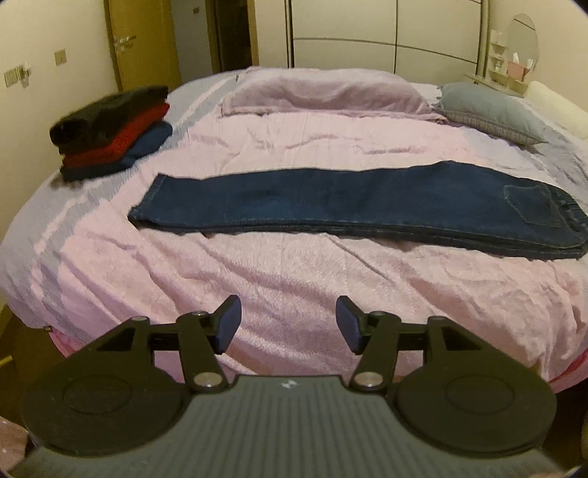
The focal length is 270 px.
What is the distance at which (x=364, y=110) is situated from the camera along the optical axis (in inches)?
30.07

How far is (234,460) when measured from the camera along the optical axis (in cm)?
3.7

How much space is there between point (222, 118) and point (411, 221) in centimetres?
61.3

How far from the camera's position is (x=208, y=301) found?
10.51 inches

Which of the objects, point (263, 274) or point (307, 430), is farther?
point (263, 274)

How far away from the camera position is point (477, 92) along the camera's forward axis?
0.702m

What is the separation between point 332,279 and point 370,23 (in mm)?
2070

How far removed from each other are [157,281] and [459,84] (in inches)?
44.99

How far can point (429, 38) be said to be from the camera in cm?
146.8

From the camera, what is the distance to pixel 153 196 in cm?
40.2

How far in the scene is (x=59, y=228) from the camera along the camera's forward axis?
0.327 metres

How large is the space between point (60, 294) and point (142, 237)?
0.463 feet

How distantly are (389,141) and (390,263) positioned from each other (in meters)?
0.464

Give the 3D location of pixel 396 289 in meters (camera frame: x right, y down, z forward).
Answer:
(0.103, 0.051, 0.261)

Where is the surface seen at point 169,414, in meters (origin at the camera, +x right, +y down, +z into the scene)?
(-0.027, 0.038, 0.046)

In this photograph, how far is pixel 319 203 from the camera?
38.0 cm

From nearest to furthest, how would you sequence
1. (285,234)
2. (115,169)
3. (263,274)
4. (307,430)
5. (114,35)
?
1. (307,430)
2. (263,274)
3. (285,234)
4. (115,169)
5. (114,35)

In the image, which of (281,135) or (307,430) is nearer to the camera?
(307,430)

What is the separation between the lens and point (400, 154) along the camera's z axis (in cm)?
58.2

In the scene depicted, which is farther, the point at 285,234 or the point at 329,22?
the point at 329,22

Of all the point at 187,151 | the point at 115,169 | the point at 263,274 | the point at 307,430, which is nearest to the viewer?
the point at 307,430

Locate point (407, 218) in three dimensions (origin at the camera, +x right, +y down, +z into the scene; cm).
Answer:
(14.5, -2.5, 33.0)

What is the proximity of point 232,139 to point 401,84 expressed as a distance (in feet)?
1.965
